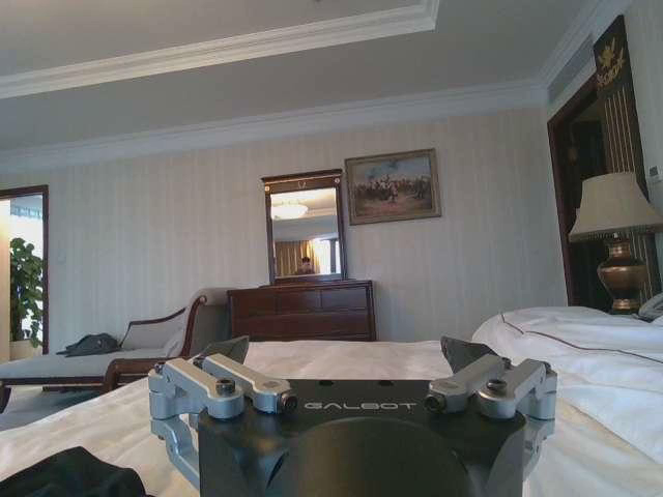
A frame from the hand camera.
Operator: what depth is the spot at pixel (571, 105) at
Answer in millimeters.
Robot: 2802mm
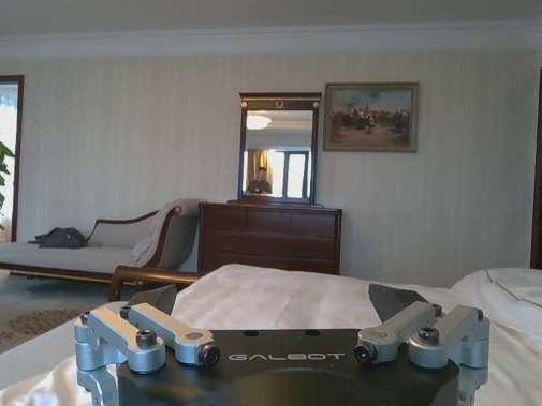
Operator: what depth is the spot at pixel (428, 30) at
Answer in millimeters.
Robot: 3542mm
